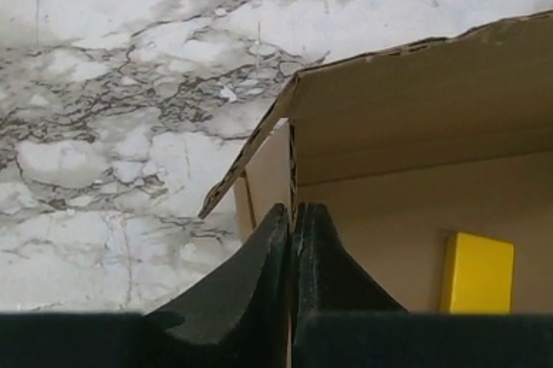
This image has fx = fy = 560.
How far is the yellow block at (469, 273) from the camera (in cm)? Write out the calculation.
Actual size ~ 3.1 cm
Opposite edges: (444, 272), (511, 276)
Size in pixels = sqrt((511 - 444)**2 + (276 - 272)**2) = 67 px
Distance from the camera = focal length * actual size / size in pixels = 560 * 3.1 / 67 = 25.9 cm
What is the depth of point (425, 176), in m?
0.275
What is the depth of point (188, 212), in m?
0.258
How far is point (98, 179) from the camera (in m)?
0.255
